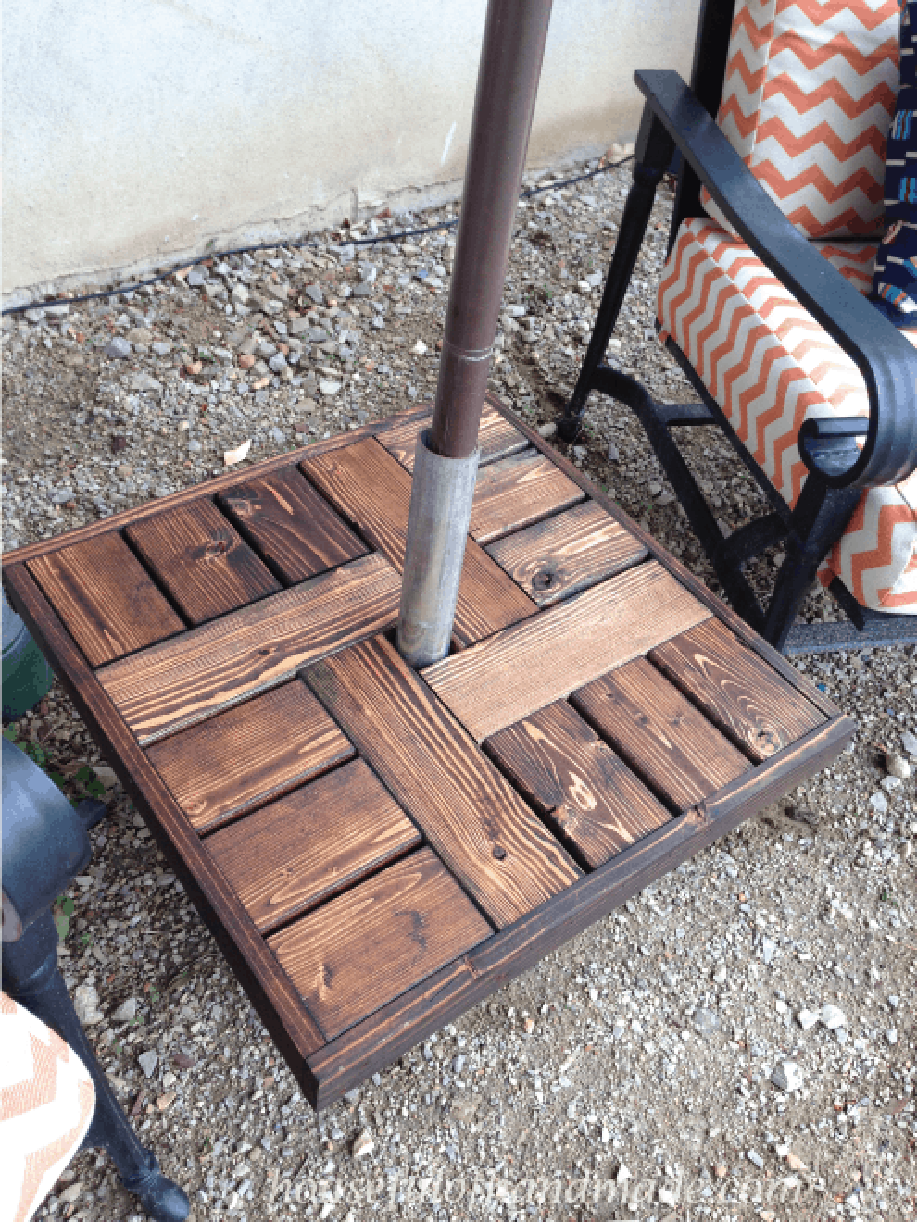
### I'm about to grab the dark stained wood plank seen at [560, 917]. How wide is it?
0.04 meters

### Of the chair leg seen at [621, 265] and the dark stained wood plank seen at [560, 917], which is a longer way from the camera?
the chair leg

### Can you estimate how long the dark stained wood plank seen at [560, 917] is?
0.62 meters

